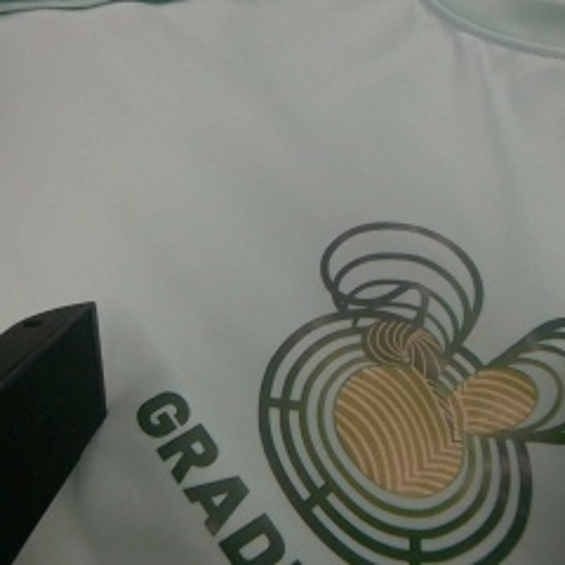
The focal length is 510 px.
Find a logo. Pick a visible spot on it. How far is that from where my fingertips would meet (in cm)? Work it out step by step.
Where the fingertips would meet: pixel (338, 312), depth ≈ 11.2 cm
Logo: pixel (401, 420), depth ≈ 9.3 cm
Forward = object depth - fingertip depth = 9.3 - 11.2 = -1.9 cm
Right of the fingertips ≈ 1.0 cm
Down from the fingertips ≈ 1.9 cm
Straight-line distance = √(forward² + right² + down²) = √((-1.9)² + 1.0² + 1.9²) = 2.9 cm
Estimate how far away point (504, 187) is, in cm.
11.9
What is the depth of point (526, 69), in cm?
13.7
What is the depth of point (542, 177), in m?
0.120
